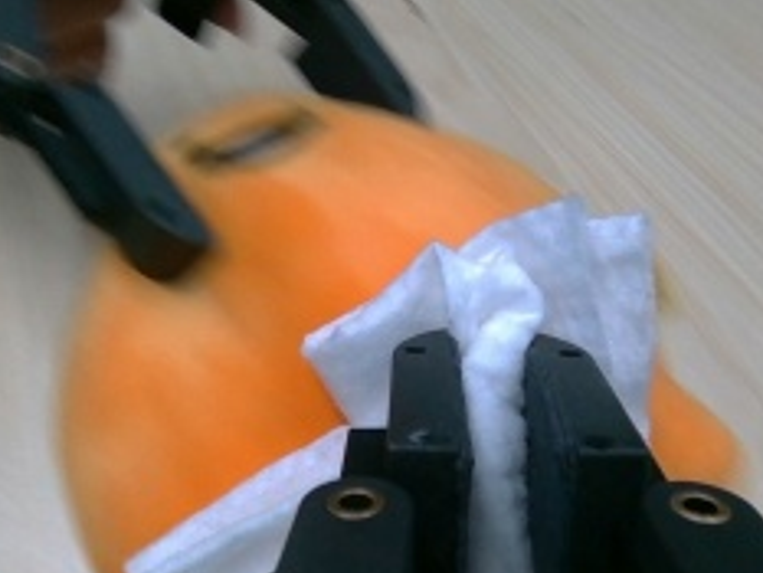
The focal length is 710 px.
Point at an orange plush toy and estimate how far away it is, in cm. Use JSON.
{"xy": [325, 184], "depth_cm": 12.1}
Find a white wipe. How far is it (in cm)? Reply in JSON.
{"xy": [548, 276], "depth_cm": 11.7}
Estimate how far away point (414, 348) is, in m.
0.096
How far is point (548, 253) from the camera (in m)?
0.117
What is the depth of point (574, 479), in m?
0.071
